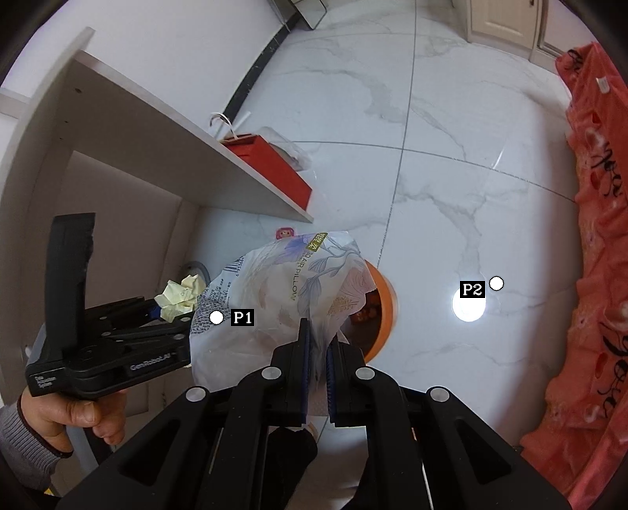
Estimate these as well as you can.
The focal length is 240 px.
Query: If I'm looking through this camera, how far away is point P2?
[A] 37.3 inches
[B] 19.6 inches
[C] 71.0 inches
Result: [B]
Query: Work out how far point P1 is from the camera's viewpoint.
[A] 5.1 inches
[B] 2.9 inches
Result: [A]
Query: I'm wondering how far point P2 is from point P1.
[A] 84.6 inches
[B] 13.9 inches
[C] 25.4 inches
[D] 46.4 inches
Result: [C]
